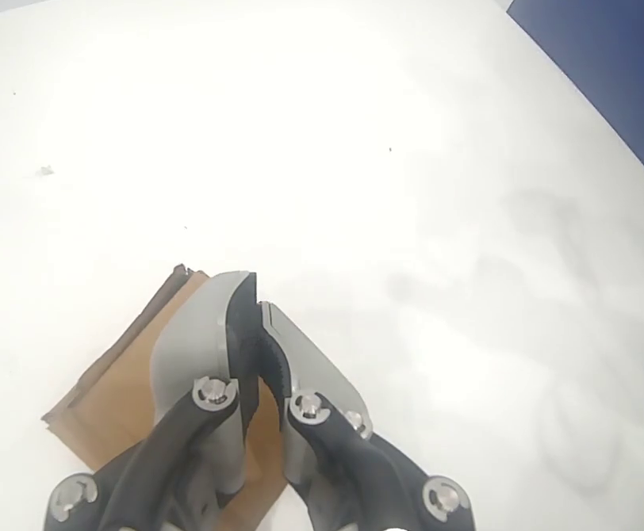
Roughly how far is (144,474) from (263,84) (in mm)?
319

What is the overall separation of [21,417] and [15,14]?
0.335 metres

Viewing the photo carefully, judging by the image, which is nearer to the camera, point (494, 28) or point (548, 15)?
point (494, 28)

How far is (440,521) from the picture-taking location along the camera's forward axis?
68 millimetres

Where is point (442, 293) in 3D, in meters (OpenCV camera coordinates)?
(0.082, 0.020, 0.274)

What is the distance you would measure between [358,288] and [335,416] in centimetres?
17.5

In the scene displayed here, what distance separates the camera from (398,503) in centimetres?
6.7

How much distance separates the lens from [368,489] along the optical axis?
0.225ft

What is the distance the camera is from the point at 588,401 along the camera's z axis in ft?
0.870

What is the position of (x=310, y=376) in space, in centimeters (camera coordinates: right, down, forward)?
(-0.3, 2.8, 9.6)

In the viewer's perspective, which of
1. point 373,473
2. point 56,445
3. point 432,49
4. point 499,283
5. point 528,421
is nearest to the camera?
point 373,473

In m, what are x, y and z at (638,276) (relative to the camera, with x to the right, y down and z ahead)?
(0.247, 0.009, 0.325)

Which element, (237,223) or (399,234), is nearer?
(237,223)

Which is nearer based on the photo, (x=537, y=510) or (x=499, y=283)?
(x=537, y=510)

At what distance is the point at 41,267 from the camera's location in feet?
0.700

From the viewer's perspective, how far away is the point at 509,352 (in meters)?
0.267

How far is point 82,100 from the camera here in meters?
0.275

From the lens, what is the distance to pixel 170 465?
66mm

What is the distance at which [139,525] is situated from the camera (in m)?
0.054

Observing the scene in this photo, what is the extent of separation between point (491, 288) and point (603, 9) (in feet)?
1.185

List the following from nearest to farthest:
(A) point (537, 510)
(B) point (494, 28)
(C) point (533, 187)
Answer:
(A) point (537, 510) < (C) point (533, 187) < (B) point (494, 28)

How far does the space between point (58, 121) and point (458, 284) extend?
12.30 inches

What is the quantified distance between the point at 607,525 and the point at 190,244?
317 millimetres
